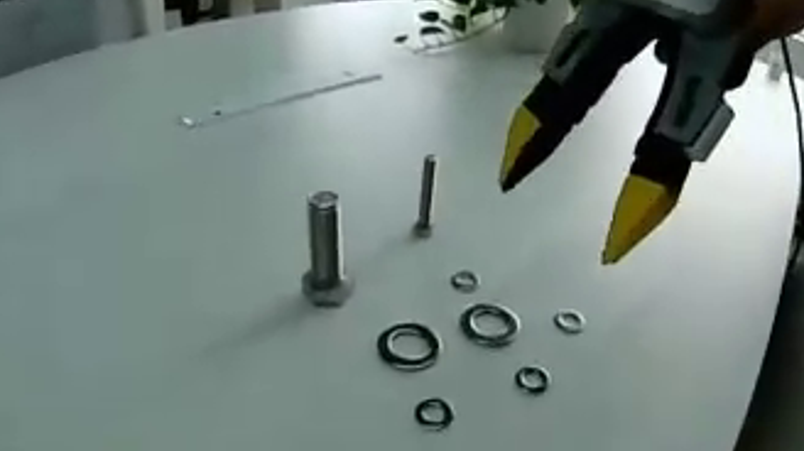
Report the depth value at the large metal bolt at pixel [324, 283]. Its depth is about 303 mm.
